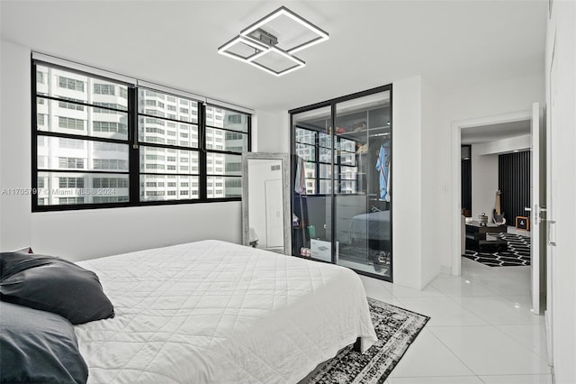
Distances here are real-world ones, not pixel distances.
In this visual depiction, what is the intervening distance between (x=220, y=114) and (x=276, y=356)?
398cm

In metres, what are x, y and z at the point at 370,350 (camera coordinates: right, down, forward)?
(0.64, 1.23, 2.23)

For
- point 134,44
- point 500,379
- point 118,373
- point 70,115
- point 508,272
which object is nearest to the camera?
point 118,373

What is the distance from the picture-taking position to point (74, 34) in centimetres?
257

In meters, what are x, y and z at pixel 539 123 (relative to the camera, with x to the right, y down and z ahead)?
(2.73, -0.75, 3.10)

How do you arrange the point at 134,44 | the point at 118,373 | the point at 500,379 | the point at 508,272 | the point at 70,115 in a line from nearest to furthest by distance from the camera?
the point at 118,373 < the point at 500,379 < the point at 134,44 < the point at 70,115 < the point at 508,272

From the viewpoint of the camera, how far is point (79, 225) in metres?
3.12

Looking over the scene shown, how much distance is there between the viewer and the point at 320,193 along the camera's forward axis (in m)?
4.82

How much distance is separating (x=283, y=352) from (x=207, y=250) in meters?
1.61

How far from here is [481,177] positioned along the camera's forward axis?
8719mm

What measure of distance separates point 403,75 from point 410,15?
51.6 inches

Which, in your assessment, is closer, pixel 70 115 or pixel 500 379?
pixel 500 379

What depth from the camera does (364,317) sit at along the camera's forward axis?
7.17ft

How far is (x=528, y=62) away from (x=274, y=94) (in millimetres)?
3057

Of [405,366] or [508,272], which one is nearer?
[405,366]

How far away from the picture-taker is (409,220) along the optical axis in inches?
146

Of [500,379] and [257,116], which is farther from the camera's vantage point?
[257,116]

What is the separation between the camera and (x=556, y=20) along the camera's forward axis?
135 cm

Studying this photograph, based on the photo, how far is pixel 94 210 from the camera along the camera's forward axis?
324cm

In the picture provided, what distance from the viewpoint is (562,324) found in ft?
4.20

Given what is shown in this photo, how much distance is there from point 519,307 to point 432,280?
1000 millimetres

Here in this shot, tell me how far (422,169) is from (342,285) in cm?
222

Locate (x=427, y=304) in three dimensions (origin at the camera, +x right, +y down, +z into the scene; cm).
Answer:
(153, 123, 313)
